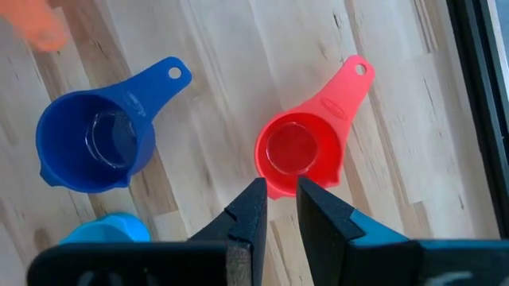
Measured from the gripper's fingertips, the closer of the dark blue round cup seen at [96, 134] and the red measuring cup seen at [301, 142] is the red measuring cup.
To reach the red measuring cup seen at [301, 142], the orange handle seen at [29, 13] would have to move horizontally in the image, toward the right.
the on-screen vertical direction for getting the red measuring cup seen at [301, 142] to the orange handle is up
